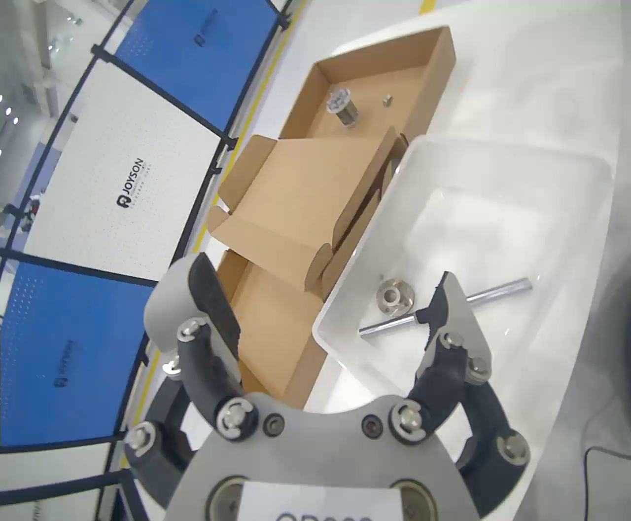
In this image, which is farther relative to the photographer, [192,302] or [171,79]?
[171,79]

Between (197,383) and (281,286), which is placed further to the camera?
(281,286)

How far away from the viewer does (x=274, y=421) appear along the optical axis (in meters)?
0.063

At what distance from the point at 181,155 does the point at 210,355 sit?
2131mm

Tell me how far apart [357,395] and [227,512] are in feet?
1.138

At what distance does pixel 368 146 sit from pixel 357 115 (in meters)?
0.180

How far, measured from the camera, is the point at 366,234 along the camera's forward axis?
320 mm

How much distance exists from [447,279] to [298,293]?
0.367 meters

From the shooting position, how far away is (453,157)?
1.030 ft

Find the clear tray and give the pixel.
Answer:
(434, 243)

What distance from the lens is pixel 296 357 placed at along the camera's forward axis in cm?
42.7

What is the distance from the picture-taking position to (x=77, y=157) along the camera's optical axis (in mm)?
1340

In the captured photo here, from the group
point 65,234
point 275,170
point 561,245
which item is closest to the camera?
point 561,245

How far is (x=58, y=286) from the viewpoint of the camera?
4.552ft

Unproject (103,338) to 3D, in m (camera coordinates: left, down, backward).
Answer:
(1.507, 0.547, -1.631)

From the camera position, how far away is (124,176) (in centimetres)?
154.6

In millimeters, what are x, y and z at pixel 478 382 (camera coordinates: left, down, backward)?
(-57, 41, -78)

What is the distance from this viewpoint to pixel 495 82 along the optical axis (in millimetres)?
325
